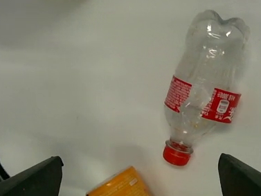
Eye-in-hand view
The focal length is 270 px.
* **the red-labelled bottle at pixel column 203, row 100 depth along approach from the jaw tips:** 105 millimeters
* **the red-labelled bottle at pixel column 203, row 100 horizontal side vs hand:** right
